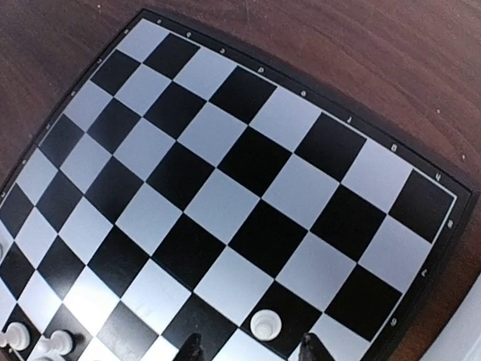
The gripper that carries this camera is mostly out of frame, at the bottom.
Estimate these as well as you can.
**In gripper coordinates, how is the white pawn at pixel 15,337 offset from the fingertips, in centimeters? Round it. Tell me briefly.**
Move 16 cm left, 8 cm down and 4 cm forward.

